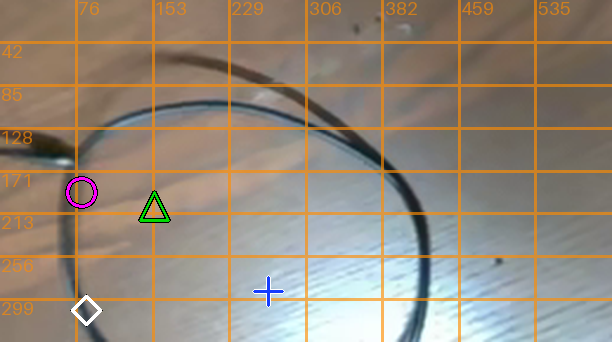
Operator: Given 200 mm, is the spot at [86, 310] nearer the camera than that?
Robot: No.
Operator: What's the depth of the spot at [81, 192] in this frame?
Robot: I'd estimate 407 mm.
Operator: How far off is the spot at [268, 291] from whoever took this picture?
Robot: The spot at [268, 291] sits about 402 mm away.
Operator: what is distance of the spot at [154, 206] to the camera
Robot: It's 402 mm away.
